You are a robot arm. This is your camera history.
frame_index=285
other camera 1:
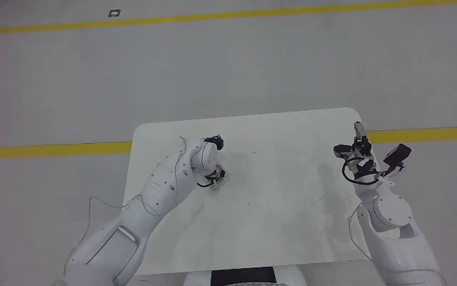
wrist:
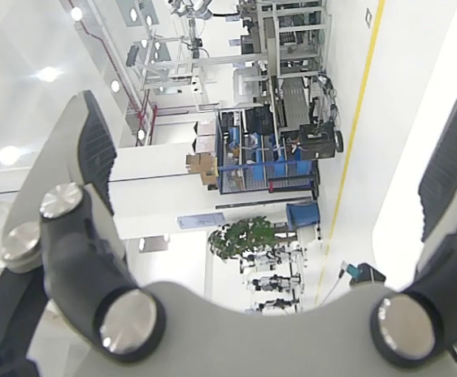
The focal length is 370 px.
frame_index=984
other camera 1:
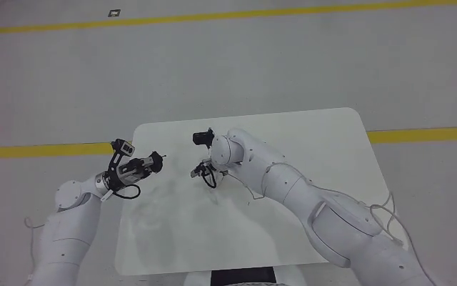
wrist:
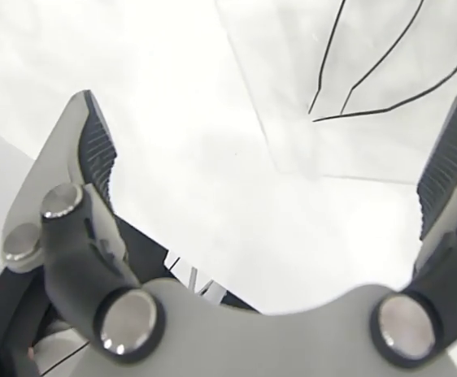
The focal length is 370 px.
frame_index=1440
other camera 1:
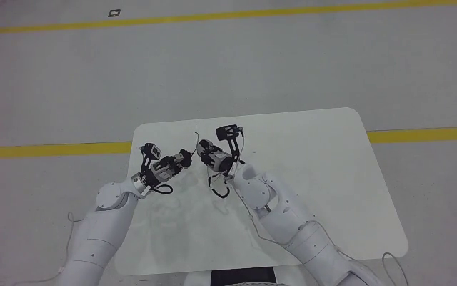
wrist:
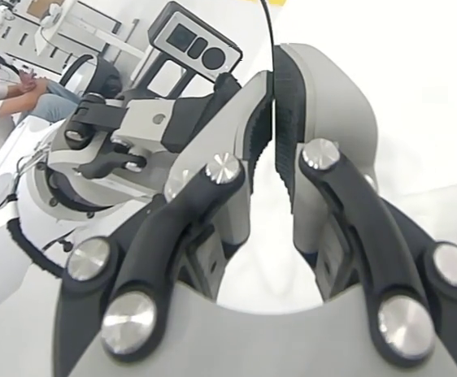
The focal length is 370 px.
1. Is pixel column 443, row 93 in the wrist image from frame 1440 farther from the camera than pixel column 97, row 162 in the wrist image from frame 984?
Yes.
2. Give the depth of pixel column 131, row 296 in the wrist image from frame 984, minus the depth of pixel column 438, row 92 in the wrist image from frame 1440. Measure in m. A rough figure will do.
-0.2 metres.
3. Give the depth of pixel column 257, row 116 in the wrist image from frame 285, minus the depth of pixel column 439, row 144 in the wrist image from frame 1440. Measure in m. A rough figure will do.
5.1 metres.
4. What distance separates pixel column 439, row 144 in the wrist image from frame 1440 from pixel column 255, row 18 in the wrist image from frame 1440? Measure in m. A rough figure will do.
1.8 metres.
